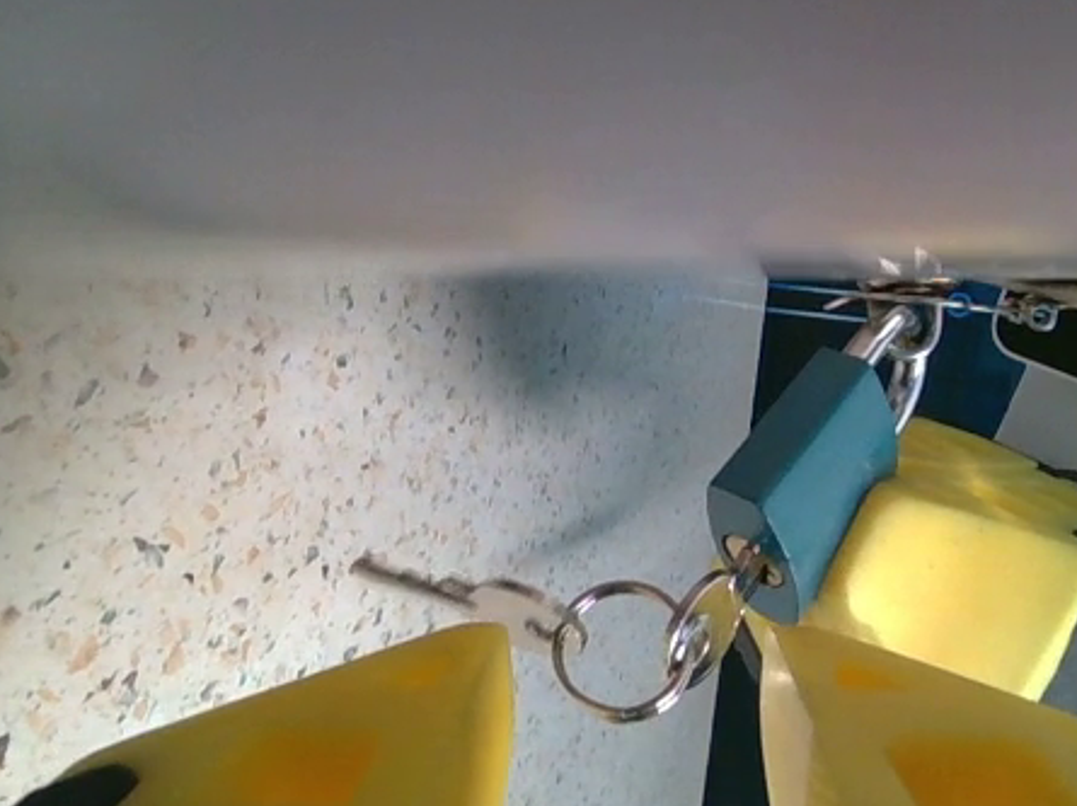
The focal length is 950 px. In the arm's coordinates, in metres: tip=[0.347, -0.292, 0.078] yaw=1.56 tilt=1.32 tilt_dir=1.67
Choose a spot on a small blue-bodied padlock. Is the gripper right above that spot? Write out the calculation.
Small blue-bodied padlock: at (802, 480)
Where the gripper would land: (91, 560)
Offset right in the image ≈ 0.020 m
Offset up in the image ≈ 0.012 m
Image right, in the arm's axes = (cos(yaw), sin(yaw)) = (cos(1.56), sin(1.56)) = (0.011, 1.000)
Image up, in the arm's axes = (-sin(yaw), cos(yaw)) = (-1.000, 0.011)
Move = offset right · image right + offset up · image up = 0.020 · (0.011, 1.000) + 0.012 · (-1.000, 0.011) = (-0.012, 0.020) m
Goal = tip + move = (0.347, -0.292) + (-0.012, 0.020) = (0.335, -0.272) m
Distance to move = √((-0.012)² + 0.020²) = 0.023 m
Lined up (within 0.02 m)? 0.023 ≥ 0.02, so no
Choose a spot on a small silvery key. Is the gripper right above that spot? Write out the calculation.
Small silvery key: at (439, 589)
Where the gripper would land: (91, 560)
Offset right in the image ≈ 0.076 m
Offset up in the image ≈ -0.058 m
Image right, in the arm's axes = (cos(yaw), sin(yaw)) = (cos(1.56), sin(1.56)) = (0.011, 1.000)
Image up, in the arm's axes = (-sin(yaw), cos(yaw)) = (-1.000, 0.011)
Move = offset right · image right + offset up · image up = 0.076 · (0.011, 1.000) + (-0.058) · (-1.000, 0.011) = (0.059, 0.075) m
Goal = tip + move = (0.347, -0.292) + (0.059, 0.075) = (0.406, -0.217) m
Distance to move = √(0.059² + 0.075²) = 0.095 m
Lined up (within 0.02 m)? 0.095 ≥ 0.02, so no
